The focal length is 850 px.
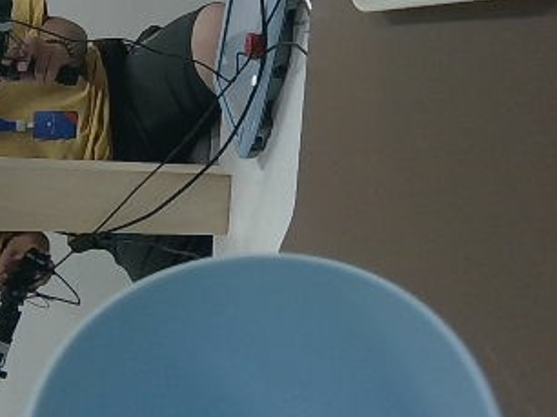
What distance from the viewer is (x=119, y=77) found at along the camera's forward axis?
161.8cm

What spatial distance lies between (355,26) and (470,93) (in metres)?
0.156

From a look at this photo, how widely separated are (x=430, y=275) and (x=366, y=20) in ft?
0.574

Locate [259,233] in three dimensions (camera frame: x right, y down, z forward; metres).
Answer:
(-0.025, 0.033, 1.108)

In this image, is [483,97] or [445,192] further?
[445,192]

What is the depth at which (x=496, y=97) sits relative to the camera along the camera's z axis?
15.57 inches

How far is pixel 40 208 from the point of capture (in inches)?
46.88

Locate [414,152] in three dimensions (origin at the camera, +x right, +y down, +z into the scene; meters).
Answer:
(0.074, -0.031, 0.472)

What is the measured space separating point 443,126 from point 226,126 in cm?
84.2

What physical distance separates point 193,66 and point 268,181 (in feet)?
1.283

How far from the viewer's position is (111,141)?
1625mm

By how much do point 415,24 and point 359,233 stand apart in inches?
5.47

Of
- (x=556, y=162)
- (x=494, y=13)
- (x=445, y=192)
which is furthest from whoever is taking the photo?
(x=445, y=192)

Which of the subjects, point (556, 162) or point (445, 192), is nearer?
point (556, 162)

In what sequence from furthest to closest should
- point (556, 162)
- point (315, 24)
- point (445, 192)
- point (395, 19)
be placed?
point (315, 24), point (395, 19), point (445, 192), point (556, 162)

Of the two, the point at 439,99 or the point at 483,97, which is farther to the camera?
the point at 439,99

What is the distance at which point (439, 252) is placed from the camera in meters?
0.444

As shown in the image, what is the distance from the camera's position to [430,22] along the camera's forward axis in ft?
1.494

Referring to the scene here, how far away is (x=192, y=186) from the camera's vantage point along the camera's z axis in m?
1.241

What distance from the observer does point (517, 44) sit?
1.242 ft

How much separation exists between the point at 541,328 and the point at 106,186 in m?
0.924

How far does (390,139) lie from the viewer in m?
0.499

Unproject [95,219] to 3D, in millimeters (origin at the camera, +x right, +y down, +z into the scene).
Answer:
(-265, 16, 1214)
